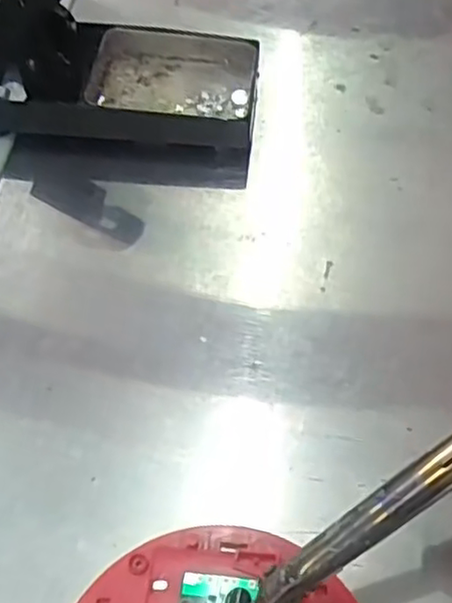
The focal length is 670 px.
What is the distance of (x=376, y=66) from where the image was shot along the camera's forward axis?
0.447m

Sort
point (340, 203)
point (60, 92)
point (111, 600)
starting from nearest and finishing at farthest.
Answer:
point (111, 600) → point (340, 203) → point (60, 92)

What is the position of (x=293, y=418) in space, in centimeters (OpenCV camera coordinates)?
(3.1, 5.3, 30.0)

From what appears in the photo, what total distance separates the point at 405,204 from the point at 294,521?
195 mm

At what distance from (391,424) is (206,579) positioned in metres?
0.110

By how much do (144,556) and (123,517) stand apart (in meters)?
0.021

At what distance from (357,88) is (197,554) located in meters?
0.309

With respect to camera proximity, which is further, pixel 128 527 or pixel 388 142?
pixel 388 142

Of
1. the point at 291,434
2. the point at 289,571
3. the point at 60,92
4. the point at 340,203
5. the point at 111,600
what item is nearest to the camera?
the point at 289,571

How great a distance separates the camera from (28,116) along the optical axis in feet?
1.299

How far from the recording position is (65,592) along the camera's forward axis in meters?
0.261

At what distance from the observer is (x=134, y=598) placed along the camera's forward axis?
254 millimetres

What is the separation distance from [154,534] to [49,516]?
0.045 m

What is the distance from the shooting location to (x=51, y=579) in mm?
264

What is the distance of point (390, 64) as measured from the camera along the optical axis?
44.5 centimetres

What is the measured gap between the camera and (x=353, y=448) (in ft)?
0.960

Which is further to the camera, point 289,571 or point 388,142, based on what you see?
point 388,142

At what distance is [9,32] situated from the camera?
1.272 ft

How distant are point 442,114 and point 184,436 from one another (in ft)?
0.842

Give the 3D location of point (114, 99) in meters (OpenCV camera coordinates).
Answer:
(-0.065, -0.118, 0.412)

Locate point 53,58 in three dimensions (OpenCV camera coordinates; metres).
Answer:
(-0.099, -0.140, 0.408)

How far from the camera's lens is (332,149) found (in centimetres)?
39.8
